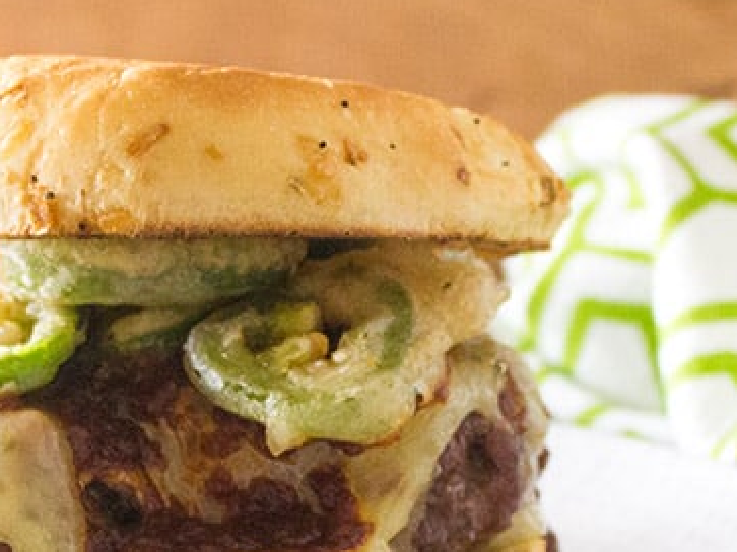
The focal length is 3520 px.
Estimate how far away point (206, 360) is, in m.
0.492
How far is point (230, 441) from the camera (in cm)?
49.5
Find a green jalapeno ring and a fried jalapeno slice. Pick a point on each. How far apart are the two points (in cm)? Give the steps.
Green jalapeno ring: pixel (143, 268), depth ≈ 49.3 cm
Fried jalapeno slice: pixel (346, 341), depth ≈ 49.5 cm
Difference in the image plane ≈ 3.0 cm
Depth difference = 49.5 − 49.3 = 0.2 cm
Distance = √(difference in the image plane² + depth difference²) = √(3.0² + 0.2²) = 3.0 cm
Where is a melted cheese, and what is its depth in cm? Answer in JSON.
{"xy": [49, 516], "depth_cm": 49.7}
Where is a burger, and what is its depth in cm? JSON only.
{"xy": [177, 392], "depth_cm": 49.8}
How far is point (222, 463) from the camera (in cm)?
49.7
